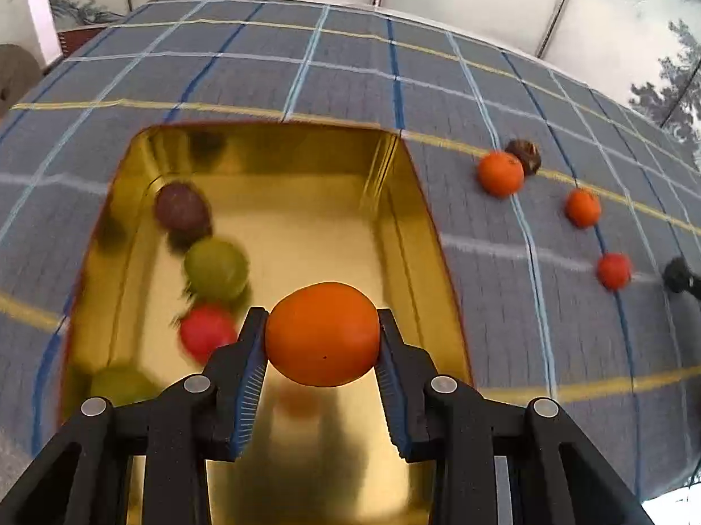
Query: For a time-of-flight sensor at the lens, would the dark brown wrinkled fruit at 523,150 or the orange fruit at 321,330 return its echo earlier? Select the dark brown wrinkled fruit at 523,150 or the orange fruit at 321,330.
A: the dark brown wrinkled fruit
B: the orange fruit
Result: B
Query: Project the centers of the orange fruit at 321,330 and the dark brown wrinkled fruit at 523,150 onto the image's horizontal axis. Which end of the resulting interval, right or left, comes from the orange fruit at 321,330?
A: right
B: left
Result: B
Query: Suppose the dark brown wrinkled fruit at 523,150 and the orange fruit at 321,330 were aligned directly in front of the lens, one behind the other. Which would hide the other, the orange fruit at 321,330 or the dark brown wrinkled fruit at 523,150?
A: the dark brown wrinkled fruit
B: the orange fruit
Result: B
Query: Scanning the image like a line of English text, which would you come to first, the dark brown wrinkled fruit at 523,150 or the orange fruit at 321,330?
A: the orange fruit
B: the dark brown wrinkled fruit
Result: A
Query: If objects in the photo were listed from top to bottom, which of the dark brown wrinkled fruit at 523,150 or the orange fruit at 321,330 would come earlier?
A: the dark brown wrinkled fruit
B: the orange fruit
Result: A
